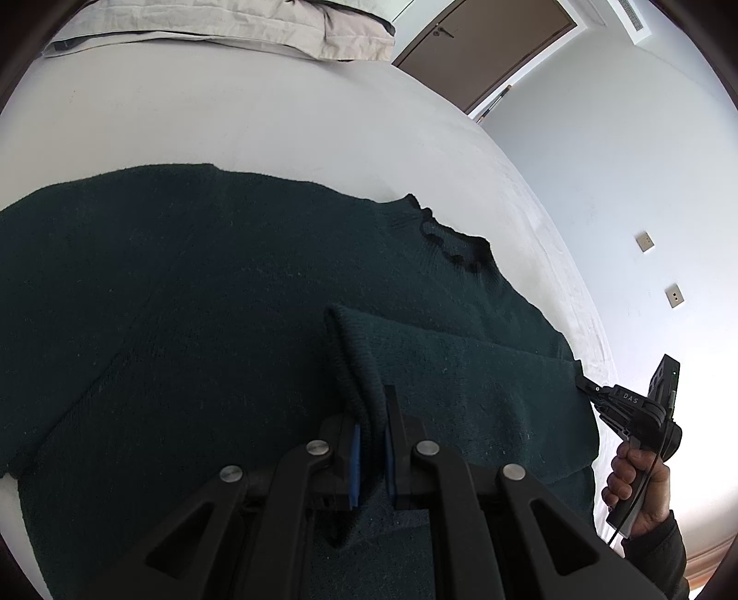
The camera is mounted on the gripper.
Work out how far pixel (425,243) is from the camera's viewpoint. In mm, please. Digits only.
212

Depth estimate for pixel (266,240), please. In mm, please. Digits only.
123

How far from the camera would you say pixel (565,439) is (mm)? Digits only.
215

Compared to pixel (229,511), how much farther from the lens is pixel (577,419) (mm)? Digits only.
196

I'd like the distance from the camera to pixel (358,214). In mm, please. Digits only.
177

Give me the range from the camera to pixel (204,367). In mm, please. Digits only.
88

Please estimate how far pixel (266,240) lies from pixel (577,419). In mm, please. Digits only.
345

